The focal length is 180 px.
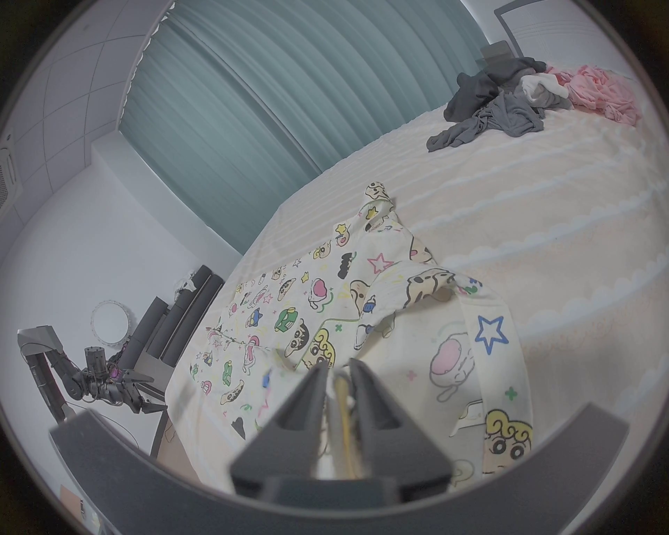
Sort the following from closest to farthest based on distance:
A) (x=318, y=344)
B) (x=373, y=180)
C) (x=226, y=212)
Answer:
(x=318, y=344) → (x=373, y=180) → (x=226, y=212)

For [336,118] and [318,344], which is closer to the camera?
[318,344]

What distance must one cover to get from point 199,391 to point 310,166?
5.189 ft

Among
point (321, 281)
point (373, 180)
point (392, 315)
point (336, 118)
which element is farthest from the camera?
point (336, 118)

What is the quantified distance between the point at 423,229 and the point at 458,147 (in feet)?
0.905

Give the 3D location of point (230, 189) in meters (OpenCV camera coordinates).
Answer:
(-1.096, -0.821, 1.648)

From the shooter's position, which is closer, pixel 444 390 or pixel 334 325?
pixel 444 390

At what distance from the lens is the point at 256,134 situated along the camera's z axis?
1.223 metres

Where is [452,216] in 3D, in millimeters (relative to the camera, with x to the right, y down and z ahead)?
(149, -64, 197)

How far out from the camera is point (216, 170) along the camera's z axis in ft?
4.868

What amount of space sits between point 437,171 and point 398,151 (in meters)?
0.307

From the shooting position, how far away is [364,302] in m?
0.171

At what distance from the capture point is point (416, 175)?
1.072 feet

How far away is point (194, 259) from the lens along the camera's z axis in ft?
6.004

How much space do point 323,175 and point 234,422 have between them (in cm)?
119.8

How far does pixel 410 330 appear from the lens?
5.13 inches

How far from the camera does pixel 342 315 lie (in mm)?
191

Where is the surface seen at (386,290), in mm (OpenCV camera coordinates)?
(45, 20, 150)

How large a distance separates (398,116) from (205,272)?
2.479 meters

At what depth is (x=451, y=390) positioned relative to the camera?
0.313 feet

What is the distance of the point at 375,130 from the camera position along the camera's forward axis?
111.0 cm

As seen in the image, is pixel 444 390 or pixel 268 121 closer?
pixel 444 390

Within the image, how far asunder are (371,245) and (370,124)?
1359 millimetres
